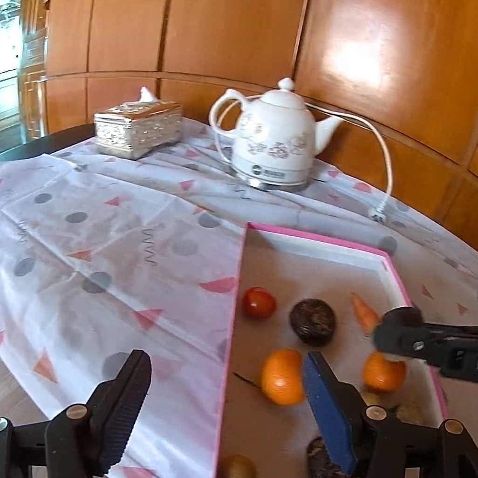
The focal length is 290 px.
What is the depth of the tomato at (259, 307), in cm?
26.4
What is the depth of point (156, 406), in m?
0.189
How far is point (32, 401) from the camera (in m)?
0.201
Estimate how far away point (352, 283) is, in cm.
31.4
